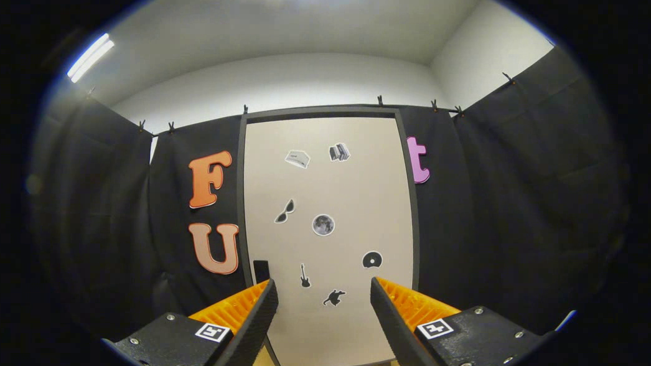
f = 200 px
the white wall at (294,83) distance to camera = 144.6 cm
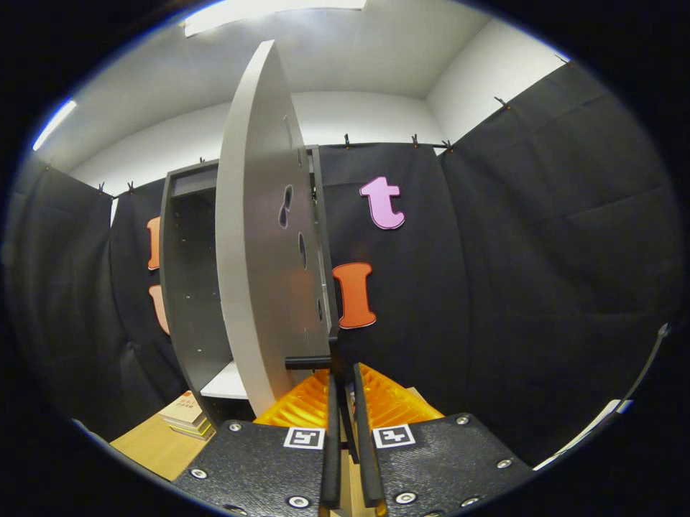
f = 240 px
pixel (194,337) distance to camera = 45.8 cm
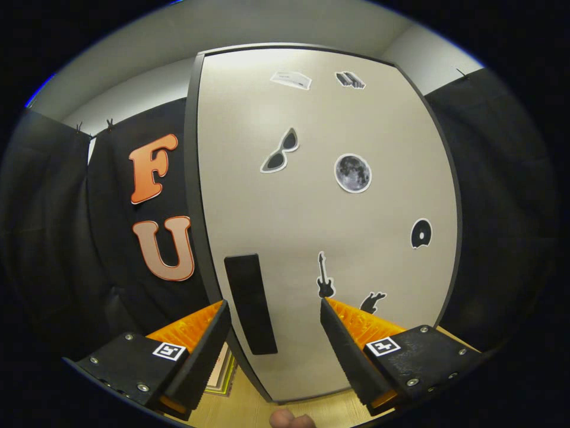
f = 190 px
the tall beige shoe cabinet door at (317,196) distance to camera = 19.5 cm
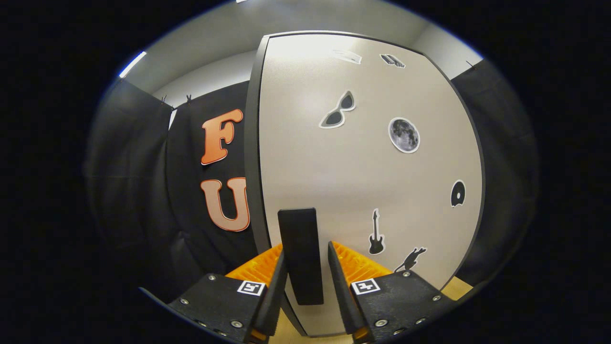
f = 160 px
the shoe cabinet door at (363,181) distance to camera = 14.7 cm
